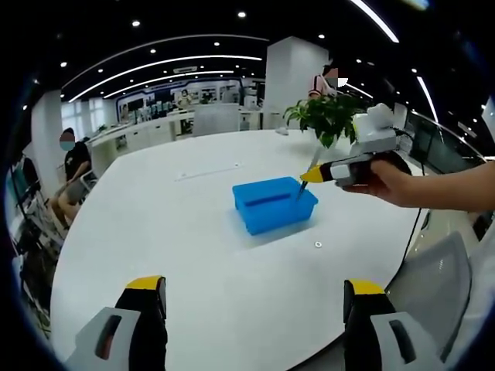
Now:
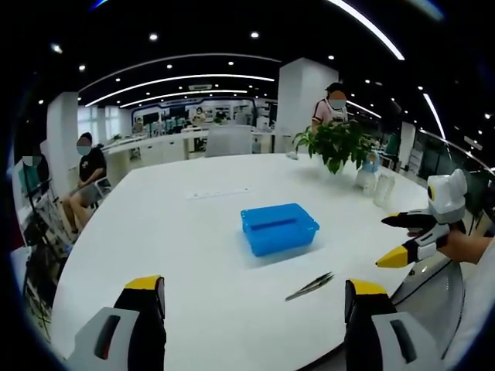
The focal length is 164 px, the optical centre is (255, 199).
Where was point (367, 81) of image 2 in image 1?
[358, 61]
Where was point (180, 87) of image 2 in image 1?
[165, 71]
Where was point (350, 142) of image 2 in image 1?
[344, 116]
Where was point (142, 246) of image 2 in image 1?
[130, 234]
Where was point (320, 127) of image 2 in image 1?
[312, 101]
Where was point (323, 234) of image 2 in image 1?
[322, 209]
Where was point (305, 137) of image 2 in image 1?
[297, 111]
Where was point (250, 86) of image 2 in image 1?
[237, 66]
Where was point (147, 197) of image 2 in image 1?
[133, 182]
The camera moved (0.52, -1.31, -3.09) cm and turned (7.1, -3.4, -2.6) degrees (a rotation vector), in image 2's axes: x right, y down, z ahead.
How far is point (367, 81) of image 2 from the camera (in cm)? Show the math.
Match in image 1: (358, 61)
Lens distortion: too large to triangulate
Depth ≈ 259.9 cm
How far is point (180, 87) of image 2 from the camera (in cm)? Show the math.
Match in image 1: (165, 71)
Lens distortion: too large to triangulate
Depth ≈ 387.6 cm
